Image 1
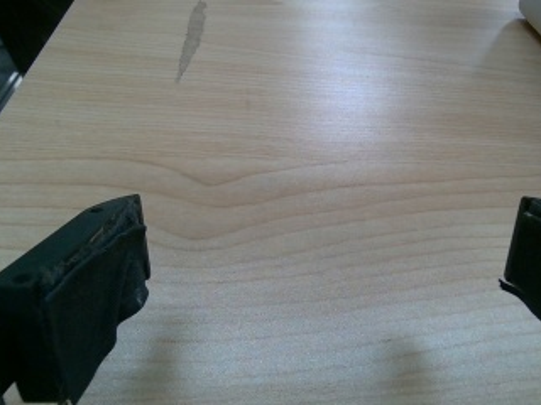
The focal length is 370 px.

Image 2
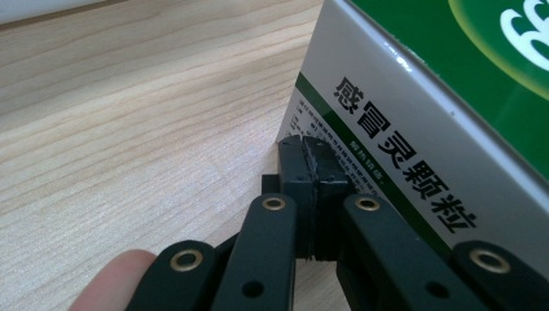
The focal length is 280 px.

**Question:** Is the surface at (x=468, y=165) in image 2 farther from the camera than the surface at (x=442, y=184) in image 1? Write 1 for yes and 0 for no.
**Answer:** 0

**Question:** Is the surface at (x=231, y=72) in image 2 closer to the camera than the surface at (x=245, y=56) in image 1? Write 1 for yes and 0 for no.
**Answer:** 1

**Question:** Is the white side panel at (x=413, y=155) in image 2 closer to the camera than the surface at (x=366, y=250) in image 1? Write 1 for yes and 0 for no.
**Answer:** 1

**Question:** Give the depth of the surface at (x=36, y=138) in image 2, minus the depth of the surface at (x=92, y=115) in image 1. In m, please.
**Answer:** -0.058 m.

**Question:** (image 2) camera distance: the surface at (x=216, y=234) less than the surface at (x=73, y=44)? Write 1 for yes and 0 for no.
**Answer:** 1

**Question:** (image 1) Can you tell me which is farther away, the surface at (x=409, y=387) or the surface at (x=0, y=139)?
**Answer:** The surface at (x=0, y=139).

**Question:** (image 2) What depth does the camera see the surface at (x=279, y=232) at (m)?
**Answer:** 0.062 m.

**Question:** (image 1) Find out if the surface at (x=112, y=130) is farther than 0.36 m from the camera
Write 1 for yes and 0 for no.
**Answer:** 0

